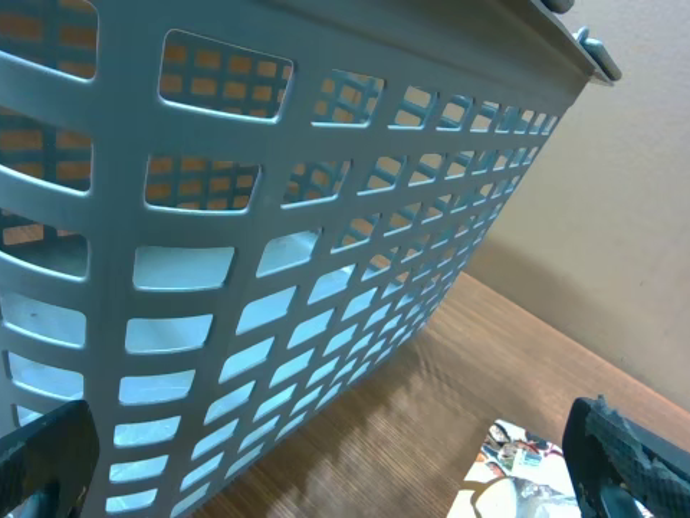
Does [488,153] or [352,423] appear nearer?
[488,153]

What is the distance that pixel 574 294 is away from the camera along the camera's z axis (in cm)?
59.6

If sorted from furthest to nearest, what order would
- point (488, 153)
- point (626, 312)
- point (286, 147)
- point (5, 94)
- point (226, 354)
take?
point (626, 312) → point (488, 153) → point (226, 354) → point (286, 147) → point (5, 94)

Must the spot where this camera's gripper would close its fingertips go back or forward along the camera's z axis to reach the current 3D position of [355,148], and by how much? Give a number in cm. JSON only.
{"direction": "forward", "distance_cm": 3.5}

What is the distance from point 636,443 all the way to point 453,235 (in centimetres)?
21.2

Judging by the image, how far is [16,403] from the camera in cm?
12.5

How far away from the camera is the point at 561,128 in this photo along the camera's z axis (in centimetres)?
57.5

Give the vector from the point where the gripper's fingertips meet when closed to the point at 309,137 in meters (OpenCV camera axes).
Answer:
(-0.005, -0.063, 0.017)

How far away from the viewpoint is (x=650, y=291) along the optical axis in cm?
54.5

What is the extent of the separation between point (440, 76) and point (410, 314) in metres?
0.212

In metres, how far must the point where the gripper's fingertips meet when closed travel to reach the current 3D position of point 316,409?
0.216

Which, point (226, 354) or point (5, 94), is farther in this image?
point (226, 354)

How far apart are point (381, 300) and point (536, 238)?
43.8 centimetres

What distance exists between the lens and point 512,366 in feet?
1.615

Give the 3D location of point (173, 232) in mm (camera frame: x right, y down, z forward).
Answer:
(-37, -6, 98)

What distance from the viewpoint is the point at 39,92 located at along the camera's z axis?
75 mm

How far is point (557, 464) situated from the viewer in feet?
1.250

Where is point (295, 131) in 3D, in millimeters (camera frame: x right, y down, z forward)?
(-11, -29, 106)

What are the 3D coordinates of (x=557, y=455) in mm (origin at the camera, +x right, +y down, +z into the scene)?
(177, 165, 392)

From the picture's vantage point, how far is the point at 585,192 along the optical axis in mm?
570

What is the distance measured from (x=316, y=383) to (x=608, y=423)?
0.597 ft

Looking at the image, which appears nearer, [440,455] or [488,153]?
[488,153]

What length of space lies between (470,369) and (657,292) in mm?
259

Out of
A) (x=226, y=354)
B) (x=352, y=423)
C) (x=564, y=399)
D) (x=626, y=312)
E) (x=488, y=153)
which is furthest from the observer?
(x=626, y=312)

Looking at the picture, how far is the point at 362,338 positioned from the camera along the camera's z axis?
26.7cm

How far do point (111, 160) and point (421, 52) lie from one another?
0.290 ft

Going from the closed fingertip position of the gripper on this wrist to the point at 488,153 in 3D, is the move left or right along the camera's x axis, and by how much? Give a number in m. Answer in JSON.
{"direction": "right", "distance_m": 0.077}
